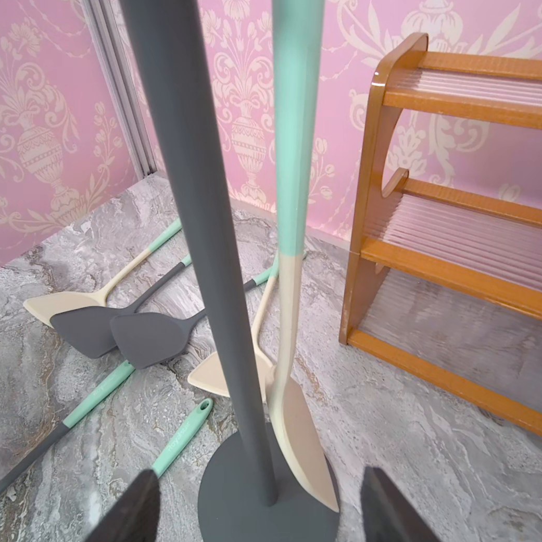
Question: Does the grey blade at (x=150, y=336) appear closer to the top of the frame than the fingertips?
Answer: yes

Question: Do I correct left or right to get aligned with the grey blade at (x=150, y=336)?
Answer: left

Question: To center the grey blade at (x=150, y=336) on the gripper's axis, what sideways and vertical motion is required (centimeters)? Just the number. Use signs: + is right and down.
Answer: -14.6, 17.2

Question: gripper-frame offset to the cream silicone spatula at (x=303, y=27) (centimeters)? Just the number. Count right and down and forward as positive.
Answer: 1.1, -10.3, 4.3

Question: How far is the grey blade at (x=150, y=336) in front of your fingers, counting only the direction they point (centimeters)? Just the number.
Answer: 32.9

